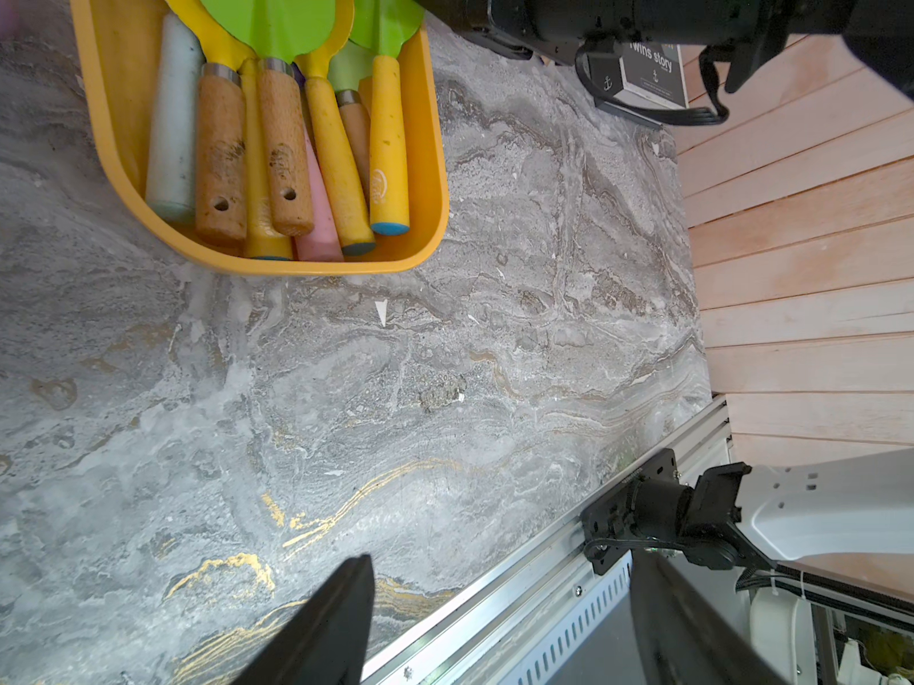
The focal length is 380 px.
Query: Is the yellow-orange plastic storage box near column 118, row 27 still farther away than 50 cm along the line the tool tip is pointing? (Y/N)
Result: N.
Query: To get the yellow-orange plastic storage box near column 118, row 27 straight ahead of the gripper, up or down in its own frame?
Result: Up.
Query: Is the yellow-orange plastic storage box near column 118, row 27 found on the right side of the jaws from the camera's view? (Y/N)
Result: N.
